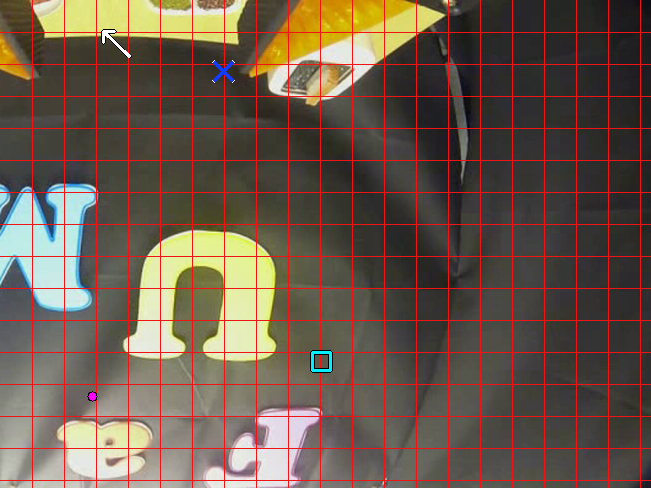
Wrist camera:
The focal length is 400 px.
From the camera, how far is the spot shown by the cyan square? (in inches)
35.5 inches
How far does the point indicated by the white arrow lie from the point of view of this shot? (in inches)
19.2 inches
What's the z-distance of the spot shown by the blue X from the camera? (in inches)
28.5 inches
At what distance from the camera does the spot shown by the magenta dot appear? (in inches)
28.2 inches
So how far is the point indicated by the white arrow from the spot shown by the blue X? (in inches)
10.8 inches
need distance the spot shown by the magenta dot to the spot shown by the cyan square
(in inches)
20.6 inches
